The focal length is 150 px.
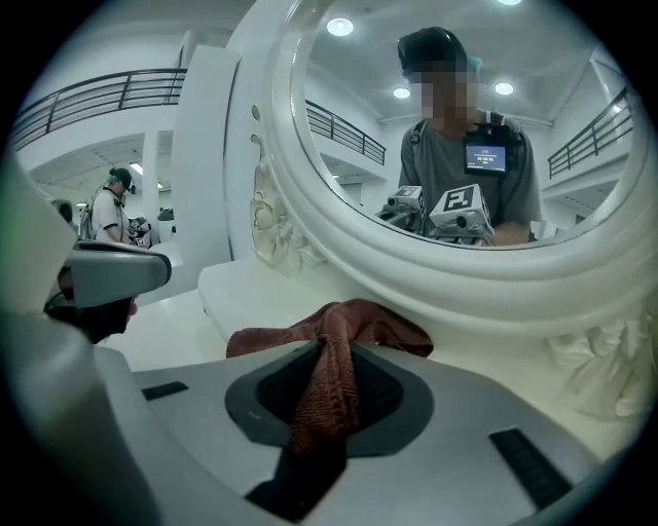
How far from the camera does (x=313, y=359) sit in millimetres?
91

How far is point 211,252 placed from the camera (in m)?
0.738

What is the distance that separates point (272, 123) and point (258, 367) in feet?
0.832

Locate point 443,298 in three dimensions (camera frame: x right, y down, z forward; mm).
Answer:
(64, 19, 78)

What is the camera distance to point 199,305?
30.3 centimetres

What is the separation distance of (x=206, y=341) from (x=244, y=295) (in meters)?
0.127

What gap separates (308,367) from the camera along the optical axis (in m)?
0.088

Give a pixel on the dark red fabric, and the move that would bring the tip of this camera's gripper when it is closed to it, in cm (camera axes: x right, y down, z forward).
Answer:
[339,329], offset (1.2, -0.8, -0.2)

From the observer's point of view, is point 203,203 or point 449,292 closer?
point 449,292

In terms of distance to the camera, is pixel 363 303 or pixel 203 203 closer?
pixel 363 303

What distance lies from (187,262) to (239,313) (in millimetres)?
812

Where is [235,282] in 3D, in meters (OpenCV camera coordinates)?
(-0.164, 0.030, 0.243)

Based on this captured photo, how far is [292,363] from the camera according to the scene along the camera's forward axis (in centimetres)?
7.5

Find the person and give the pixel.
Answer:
(458, 154)

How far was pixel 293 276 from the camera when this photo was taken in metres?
0.216

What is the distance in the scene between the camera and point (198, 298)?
32.8 cm

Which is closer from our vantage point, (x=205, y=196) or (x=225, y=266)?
(x=225, y=266)

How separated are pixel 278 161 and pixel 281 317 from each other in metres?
0.182

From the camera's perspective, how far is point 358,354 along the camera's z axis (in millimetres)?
81
